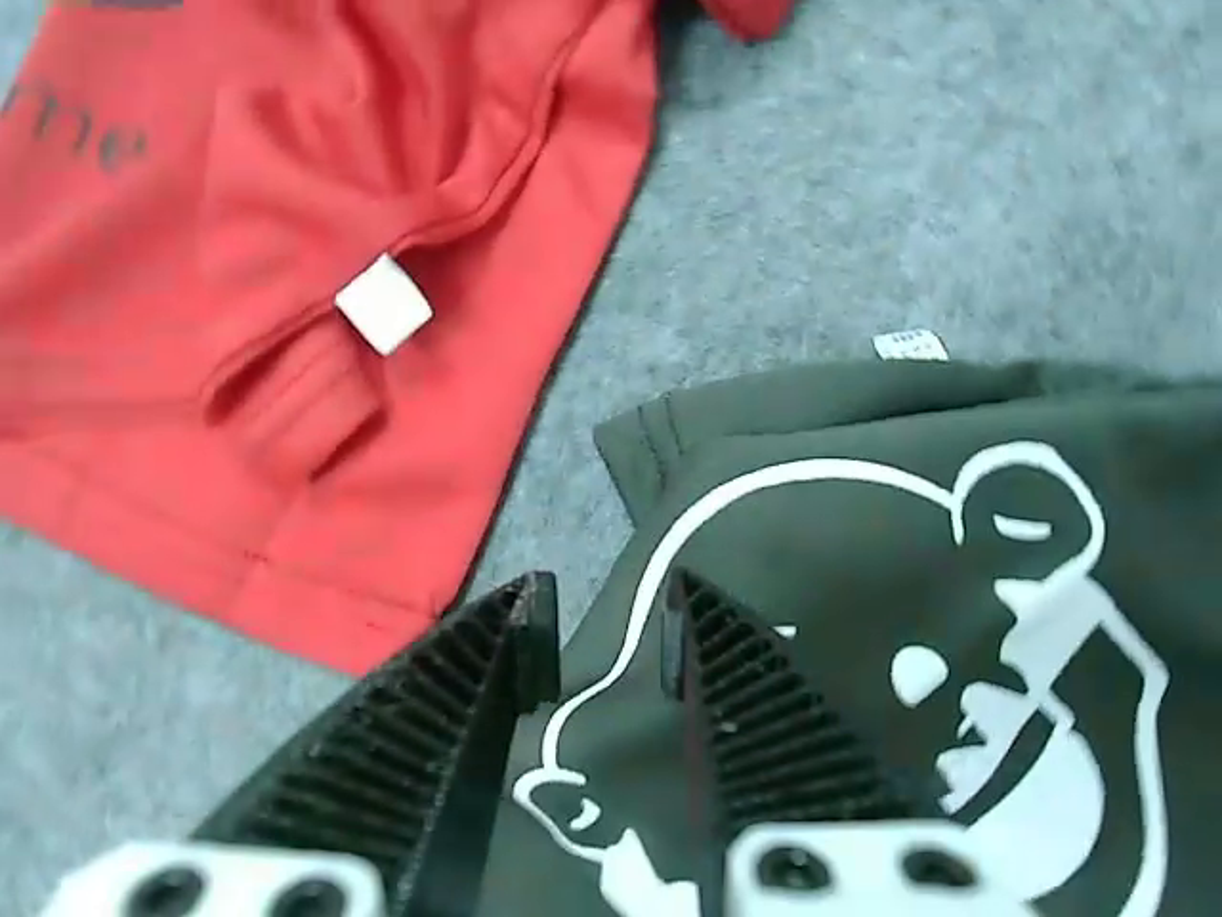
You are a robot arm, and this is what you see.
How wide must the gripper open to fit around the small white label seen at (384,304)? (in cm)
1.6

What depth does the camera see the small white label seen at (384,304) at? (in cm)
18.7

